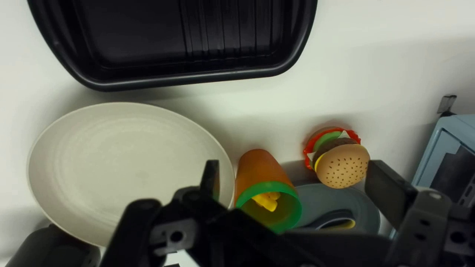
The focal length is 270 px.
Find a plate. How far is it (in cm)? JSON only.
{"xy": [123, 151], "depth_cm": 35.1}
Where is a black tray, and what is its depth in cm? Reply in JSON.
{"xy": [129, 45], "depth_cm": 28.6}
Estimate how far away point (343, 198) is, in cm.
43.3
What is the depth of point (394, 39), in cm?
31.0
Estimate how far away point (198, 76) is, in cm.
28.5
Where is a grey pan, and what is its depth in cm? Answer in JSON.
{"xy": [324, 199], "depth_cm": 43.3}
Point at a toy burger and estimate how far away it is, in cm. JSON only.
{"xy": [337, 156], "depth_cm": 32.8}
